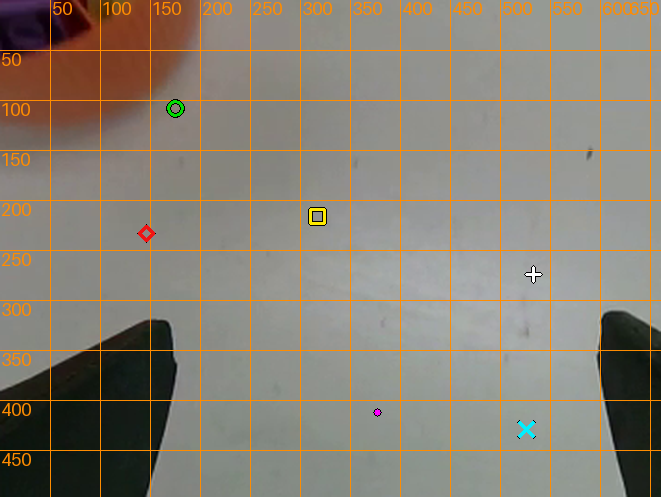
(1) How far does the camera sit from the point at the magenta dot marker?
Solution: 14.0 in
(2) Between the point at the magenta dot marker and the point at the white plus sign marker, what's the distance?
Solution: 4.1 in
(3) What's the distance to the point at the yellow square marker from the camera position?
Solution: 14.6 in
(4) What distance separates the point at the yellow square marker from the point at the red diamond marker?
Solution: 3.2 in
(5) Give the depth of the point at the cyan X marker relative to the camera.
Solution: 14.0 in
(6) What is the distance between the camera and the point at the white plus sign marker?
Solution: 14.6 in
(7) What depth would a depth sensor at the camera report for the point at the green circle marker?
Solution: 14.8 in
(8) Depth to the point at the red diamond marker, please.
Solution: 14.4 in
